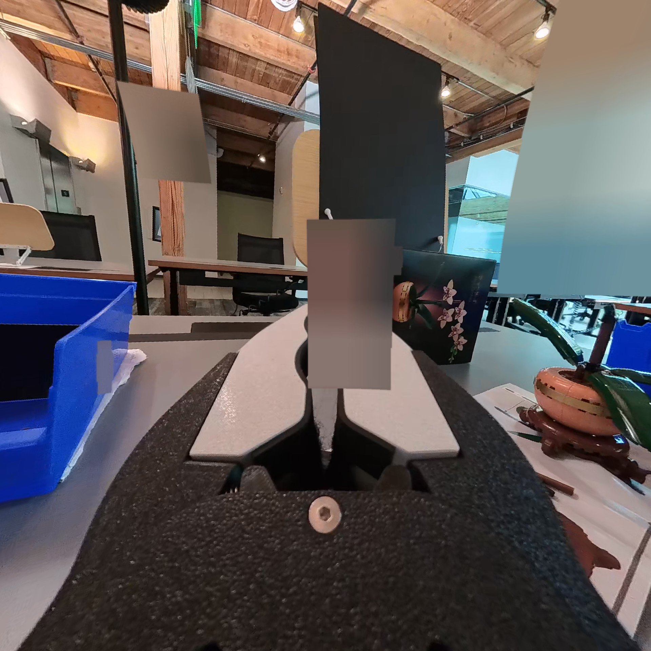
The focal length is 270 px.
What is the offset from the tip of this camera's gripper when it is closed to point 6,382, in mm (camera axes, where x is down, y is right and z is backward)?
(61, -292, -106)

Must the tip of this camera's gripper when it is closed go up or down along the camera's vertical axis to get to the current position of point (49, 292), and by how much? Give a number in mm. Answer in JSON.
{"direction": "up", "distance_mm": 34}

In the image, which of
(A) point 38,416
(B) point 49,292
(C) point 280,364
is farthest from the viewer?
(B) point 49,292

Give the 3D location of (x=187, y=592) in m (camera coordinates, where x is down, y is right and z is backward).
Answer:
(0.040, -0.021, -0.041)

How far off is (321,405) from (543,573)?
0.913 ft

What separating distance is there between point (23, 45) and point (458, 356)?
6.572 meters

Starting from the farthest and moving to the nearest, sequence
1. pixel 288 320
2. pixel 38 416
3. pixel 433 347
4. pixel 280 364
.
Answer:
pixel 433 347 → pixel 38 416 → pixel 288 320 → pixel 280 364

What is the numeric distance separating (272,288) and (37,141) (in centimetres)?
478.1

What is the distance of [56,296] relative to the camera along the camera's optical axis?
13.86 inches

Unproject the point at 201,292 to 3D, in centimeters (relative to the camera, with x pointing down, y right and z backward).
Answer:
(-57.6, -216.7, -476.3)

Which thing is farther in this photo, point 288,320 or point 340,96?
point 340,96

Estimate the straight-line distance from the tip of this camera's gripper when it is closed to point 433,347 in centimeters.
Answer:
37.2

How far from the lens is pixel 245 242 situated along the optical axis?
2613 mm

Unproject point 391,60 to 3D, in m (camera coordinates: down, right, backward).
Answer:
(-0.511, 0.126, -0.526)

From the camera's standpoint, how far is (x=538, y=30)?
2723 millimetres

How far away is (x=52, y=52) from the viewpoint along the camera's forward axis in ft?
12.988

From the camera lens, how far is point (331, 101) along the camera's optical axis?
1.547 ft

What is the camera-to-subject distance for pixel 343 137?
47.9cm

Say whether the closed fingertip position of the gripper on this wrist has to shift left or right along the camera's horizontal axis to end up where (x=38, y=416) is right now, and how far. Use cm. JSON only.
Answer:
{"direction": "left", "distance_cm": 25.5}

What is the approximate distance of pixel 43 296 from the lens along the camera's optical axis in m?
0.347

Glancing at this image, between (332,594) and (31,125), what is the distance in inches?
222.57

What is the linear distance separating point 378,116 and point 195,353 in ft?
1.759

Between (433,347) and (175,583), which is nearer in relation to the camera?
(175,583)

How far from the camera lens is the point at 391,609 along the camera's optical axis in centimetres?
4.0

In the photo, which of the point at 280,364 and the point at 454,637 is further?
the point at 280,364

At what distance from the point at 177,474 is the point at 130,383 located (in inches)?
13.02

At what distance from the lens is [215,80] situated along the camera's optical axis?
424.1cm
